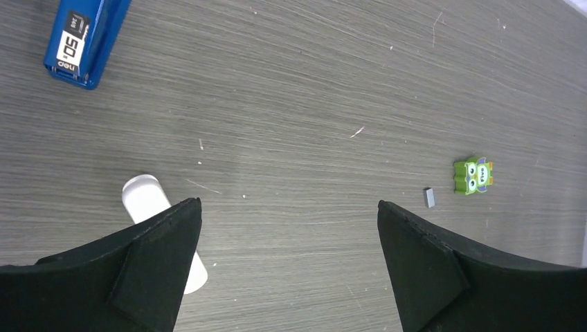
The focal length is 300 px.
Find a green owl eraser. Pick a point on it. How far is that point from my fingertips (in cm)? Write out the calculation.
Where the fingertips would meet: at (288, 203), depth ≈ 14.9 cm
Green owl eraser: at (473, 178), depth ≈ 45.0 cm
Ahead = object depth - fingertip depth = 45.0 - 14.9 = 30.1 cm
Right of the fingertips ≈ 27.6 cm
Down from the fingertips ≈ -0.3 cm
Distance = √(ahead² + right² + down²) = √(30.1² + 27.6² + (-0.3)²) = 40.8 cm
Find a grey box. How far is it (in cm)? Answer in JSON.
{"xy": [428, 194], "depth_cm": 42.5}
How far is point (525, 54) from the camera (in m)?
0.527
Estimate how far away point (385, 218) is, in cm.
13.4
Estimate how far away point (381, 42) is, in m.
0.378
